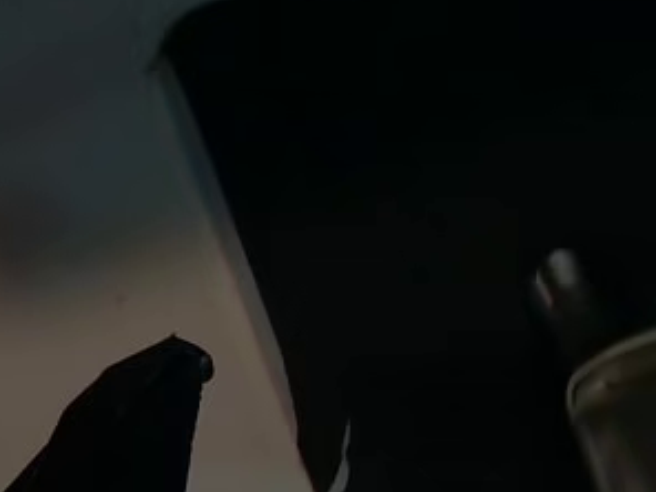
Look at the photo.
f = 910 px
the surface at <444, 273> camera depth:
64 cm.
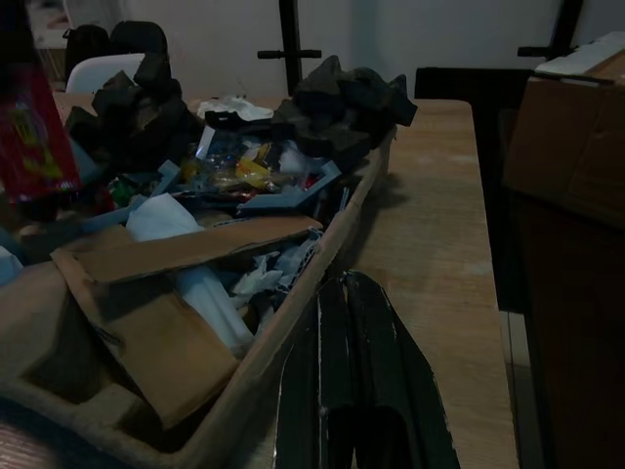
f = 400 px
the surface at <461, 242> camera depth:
29 cm.
